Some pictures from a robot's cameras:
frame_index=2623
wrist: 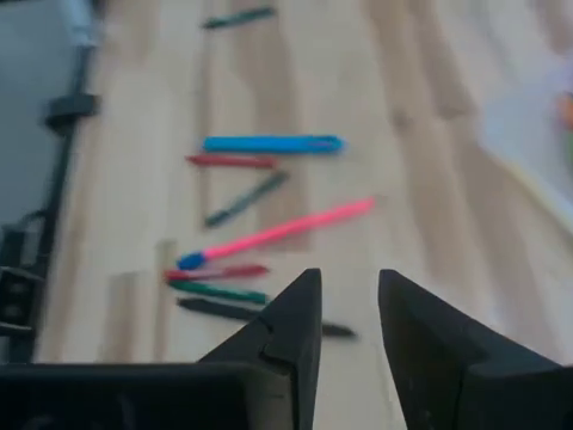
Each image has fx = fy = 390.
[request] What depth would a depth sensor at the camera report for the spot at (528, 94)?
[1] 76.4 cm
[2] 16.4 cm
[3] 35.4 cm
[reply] [3] 35.4 cm
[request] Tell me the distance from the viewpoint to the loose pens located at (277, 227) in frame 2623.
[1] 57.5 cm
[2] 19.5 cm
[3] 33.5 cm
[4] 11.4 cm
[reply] [3] 33.5 cm
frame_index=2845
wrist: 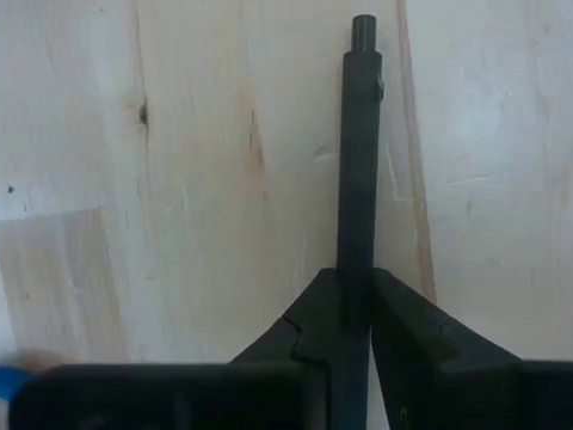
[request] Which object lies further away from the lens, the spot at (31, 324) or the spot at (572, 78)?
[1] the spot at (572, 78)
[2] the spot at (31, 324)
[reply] [2] the spot at (31, 324)
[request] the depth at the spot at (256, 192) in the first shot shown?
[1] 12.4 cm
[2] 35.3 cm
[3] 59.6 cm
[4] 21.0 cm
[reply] [2] 35.3 cm
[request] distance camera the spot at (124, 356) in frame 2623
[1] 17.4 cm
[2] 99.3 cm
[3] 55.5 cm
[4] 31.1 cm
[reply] [4] 31.1 cm
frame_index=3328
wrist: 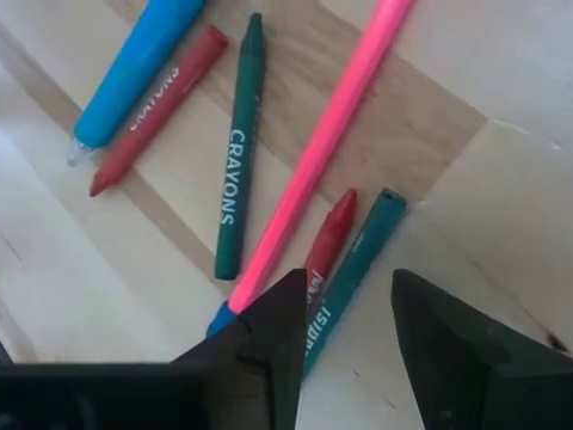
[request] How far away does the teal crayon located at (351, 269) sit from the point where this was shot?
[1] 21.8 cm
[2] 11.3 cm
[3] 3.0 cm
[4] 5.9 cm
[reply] [2] 11.3 cm
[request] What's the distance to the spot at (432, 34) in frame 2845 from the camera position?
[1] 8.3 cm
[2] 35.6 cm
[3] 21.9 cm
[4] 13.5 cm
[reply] [1] 8.3 cm
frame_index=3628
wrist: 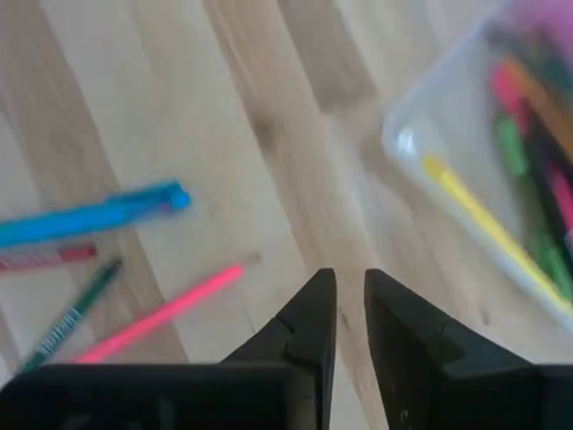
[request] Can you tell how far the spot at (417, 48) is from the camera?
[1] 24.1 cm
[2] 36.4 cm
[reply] [1] 24.1 cm
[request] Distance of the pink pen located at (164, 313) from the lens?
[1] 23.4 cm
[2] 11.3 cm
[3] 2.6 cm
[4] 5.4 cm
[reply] [1] 23.4 cm
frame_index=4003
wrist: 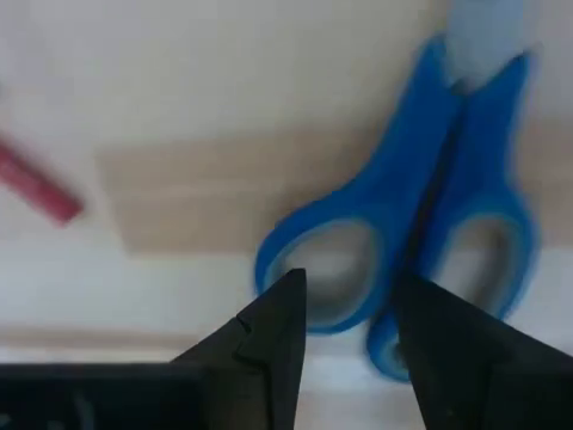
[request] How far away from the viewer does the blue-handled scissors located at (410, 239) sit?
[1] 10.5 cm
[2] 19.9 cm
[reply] [1] 10.5 cm
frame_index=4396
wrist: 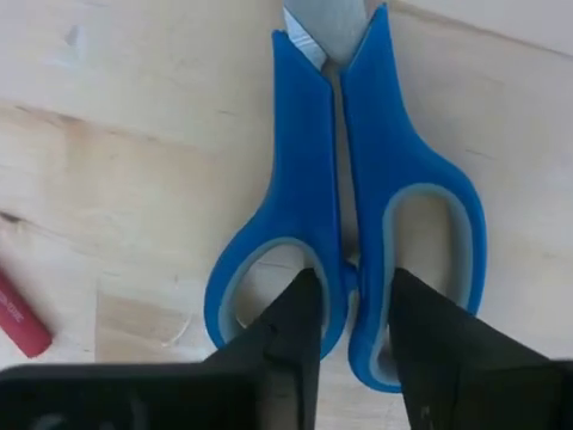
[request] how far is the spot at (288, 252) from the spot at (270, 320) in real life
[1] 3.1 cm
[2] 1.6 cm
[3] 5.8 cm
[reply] [1] 3.1 cm
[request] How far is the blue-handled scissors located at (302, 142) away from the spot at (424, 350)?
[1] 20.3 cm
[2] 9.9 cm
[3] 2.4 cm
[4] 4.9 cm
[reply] [4] 4.9 cm
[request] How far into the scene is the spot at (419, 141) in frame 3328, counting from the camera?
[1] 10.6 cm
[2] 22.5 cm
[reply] [1] 10.6 cm
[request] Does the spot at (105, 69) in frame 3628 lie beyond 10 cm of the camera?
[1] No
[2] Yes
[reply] [2] Yes
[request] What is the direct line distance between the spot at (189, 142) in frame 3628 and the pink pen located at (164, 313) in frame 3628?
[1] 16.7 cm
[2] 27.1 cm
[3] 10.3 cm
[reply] [3] 10.3 cm
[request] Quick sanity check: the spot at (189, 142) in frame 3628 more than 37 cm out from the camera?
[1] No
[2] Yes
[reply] [1] No
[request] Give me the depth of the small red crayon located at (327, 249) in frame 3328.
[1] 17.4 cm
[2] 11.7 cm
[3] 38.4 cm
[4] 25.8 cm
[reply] [2] 11.7 cm
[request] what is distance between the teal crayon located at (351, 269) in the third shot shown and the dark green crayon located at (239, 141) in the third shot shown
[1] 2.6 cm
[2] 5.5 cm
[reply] [2] 5.5 cm
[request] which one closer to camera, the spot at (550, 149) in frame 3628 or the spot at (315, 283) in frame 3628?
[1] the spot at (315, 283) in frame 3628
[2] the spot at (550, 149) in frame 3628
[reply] [1] the spot at (315, 283) in frame 3628
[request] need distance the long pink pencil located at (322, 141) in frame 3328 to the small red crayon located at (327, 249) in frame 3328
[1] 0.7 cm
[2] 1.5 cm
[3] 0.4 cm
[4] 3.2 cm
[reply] [4] 3.2 cm
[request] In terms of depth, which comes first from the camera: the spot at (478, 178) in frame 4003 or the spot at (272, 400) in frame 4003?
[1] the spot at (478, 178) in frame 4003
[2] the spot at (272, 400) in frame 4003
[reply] [2] the spot at (272, 400) in frame 4003
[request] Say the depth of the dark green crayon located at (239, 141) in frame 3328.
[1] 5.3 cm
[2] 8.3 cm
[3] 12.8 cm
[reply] [3] 12.8 cm
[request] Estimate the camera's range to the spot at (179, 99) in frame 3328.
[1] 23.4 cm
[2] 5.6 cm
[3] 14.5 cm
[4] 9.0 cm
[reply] [3] 14.5 cm
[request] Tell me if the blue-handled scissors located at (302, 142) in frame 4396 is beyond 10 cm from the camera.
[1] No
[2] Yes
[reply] [1] No
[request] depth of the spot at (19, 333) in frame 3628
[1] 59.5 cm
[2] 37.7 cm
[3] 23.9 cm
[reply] [3] 23.9 cm
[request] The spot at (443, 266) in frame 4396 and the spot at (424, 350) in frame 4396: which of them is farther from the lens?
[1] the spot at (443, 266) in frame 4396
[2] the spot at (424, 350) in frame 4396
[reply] [1] the spot at (443, 266) in frame 4396
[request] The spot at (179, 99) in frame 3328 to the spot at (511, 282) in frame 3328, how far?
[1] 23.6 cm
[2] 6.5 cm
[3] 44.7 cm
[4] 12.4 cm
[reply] [4] 12.4 cm
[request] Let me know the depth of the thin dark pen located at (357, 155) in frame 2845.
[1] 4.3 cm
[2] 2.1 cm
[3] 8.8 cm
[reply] [3] 8.8 cm
